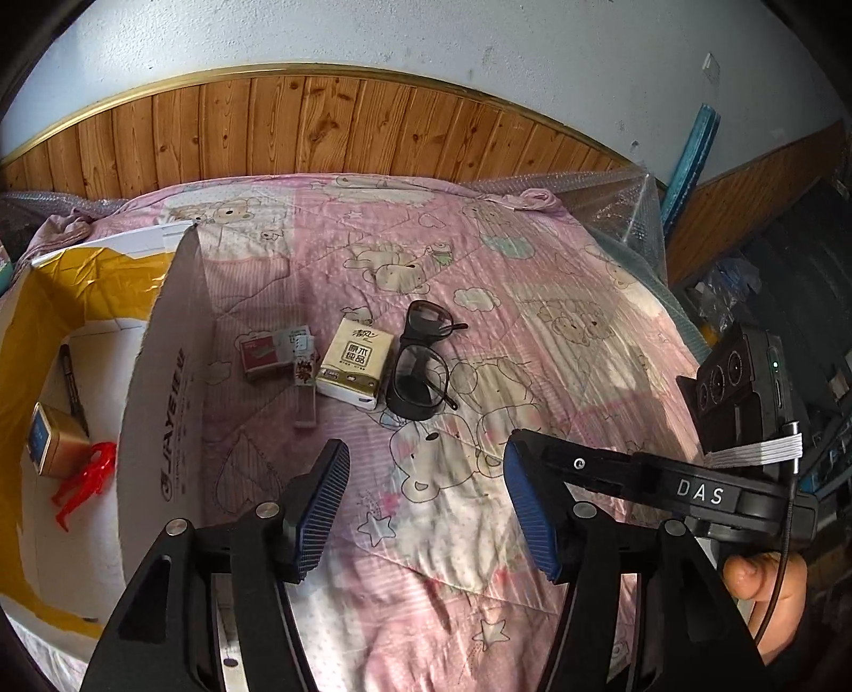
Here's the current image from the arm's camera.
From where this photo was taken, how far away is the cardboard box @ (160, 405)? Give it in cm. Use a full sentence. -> In camera coordinates, the cardboard box @ (160, 405) has a depth of 14.3 cm.
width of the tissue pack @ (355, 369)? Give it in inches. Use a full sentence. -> The physical width of the tissue pack @ (355, 369) comes out to 2.1 in.
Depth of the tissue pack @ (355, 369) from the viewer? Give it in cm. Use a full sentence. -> In camera coordinates, the tissue pack @ (355, 369) has a depth of 27.5 cm.
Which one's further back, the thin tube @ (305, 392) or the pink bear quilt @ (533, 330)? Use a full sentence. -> Out of the thin tube @ (305, 392) and the pink bear quilt @ (533, 330), the one further from the camera is the pink bear quilt.
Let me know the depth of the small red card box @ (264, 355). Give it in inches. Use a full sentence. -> The z-distance from the camera to the small red card box @ (264, 355) is 10.5 in.
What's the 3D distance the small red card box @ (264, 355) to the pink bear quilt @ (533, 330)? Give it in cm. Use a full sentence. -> The real-world distance between the small red card box @ (264, 355) and the pink bear quilt @ (533, 330) is approximately 31.8 cm.
